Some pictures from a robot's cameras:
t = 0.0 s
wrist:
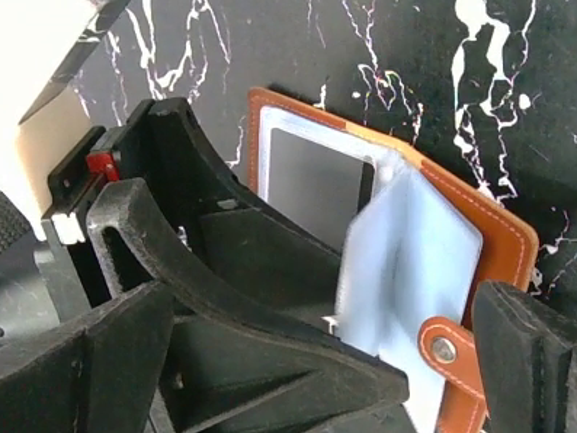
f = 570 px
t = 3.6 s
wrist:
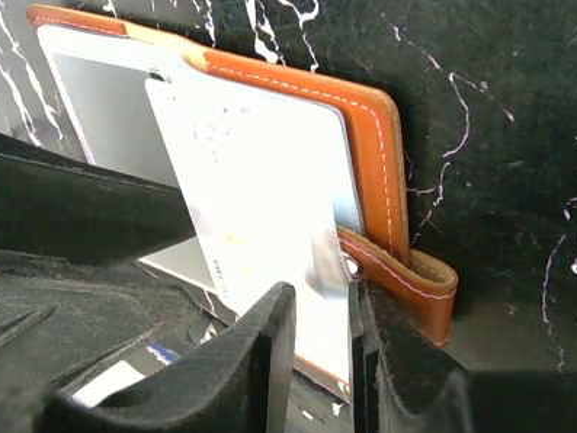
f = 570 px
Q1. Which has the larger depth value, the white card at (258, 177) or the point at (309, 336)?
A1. The point at (309, 336).

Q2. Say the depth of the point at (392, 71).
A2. About 11.3 cm.

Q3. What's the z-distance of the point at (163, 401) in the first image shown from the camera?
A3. About 16.9 cm.

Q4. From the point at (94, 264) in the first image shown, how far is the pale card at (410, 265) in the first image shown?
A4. About 10.4 cm.

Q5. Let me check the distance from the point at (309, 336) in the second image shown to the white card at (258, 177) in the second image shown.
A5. About 5.5 cm.

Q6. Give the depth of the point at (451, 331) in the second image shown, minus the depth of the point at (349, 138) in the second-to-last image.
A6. -8.7 cm.

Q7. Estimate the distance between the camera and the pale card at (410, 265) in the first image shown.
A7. About 20.2 cm.

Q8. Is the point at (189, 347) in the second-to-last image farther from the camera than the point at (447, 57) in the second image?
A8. Yes.

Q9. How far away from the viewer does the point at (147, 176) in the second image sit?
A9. About 20.5 cm.

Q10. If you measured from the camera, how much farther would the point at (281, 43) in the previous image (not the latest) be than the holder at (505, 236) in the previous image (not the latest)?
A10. About 7.2 cm.

